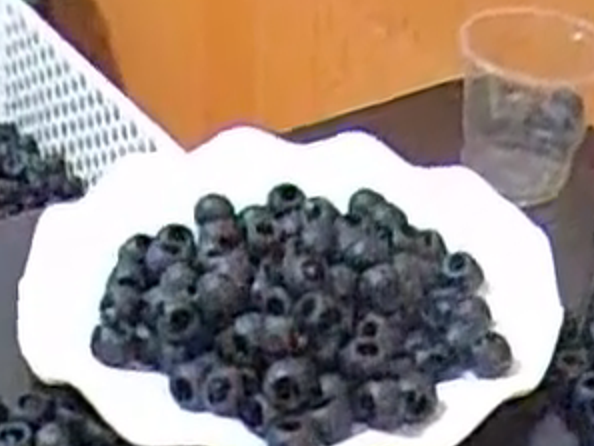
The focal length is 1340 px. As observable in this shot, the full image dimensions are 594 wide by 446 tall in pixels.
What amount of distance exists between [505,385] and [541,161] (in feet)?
0.578

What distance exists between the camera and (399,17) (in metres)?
1.127

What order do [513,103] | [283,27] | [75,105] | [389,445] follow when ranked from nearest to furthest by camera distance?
[389,445] → [513,103] → [75,105] → [283,27]

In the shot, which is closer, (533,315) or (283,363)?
(283,363)

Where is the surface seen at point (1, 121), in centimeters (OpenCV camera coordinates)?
(-21.7, -7.5, 100.3)

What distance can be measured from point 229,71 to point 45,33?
34.9 cm

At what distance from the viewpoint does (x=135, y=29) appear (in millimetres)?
1183

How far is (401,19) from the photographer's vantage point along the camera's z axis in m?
1.133

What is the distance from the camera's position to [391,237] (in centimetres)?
48.2

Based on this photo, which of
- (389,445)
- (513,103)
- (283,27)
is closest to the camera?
(389,445)

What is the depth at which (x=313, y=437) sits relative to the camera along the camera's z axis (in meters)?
0.402

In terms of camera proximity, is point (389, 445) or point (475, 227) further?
point (475, 227)

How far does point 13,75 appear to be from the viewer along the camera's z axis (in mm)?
953

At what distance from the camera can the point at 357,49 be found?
3.889ft

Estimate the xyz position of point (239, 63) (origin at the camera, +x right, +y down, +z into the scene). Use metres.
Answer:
(-0.052, -0.144, 1.220)

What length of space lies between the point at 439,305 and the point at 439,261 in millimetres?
30

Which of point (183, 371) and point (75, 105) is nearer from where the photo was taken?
point (183, 371)

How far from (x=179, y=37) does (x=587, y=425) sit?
81.2 cm

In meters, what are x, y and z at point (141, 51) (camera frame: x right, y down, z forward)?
(-0.138, -0.153, 1.208)

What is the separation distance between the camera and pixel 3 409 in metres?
0.429

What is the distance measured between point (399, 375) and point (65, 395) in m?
0.105

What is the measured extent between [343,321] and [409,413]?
0.037 m

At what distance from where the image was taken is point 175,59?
122.3 cm
